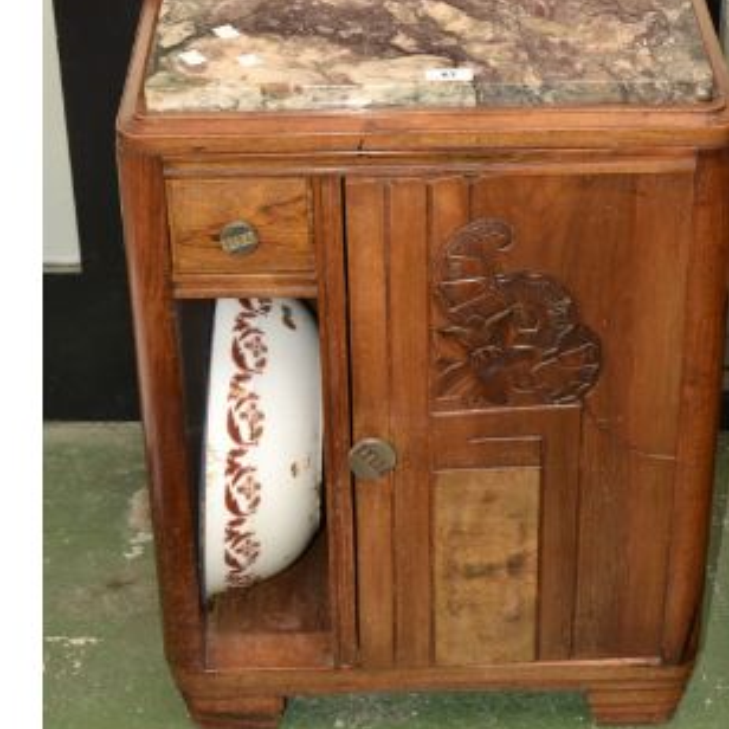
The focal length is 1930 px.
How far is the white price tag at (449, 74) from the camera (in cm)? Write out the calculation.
Opposite edges: (424, 75), (475, 75)
True span: about 4.9 cm
Span in pixels = 475 - 424 = 51 px
Depth = focal length * true span / span in pixels = 1930 * 4.9 / 51 = 185.4 cm
